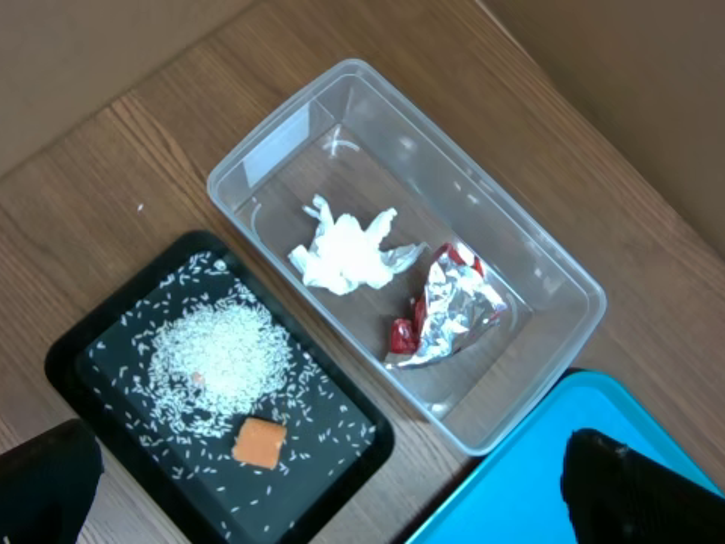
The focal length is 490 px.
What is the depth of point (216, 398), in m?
0.456
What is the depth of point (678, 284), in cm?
53.5
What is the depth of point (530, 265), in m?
0.458
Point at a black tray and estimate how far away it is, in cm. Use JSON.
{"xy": [289, 499], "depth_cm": 44.7}
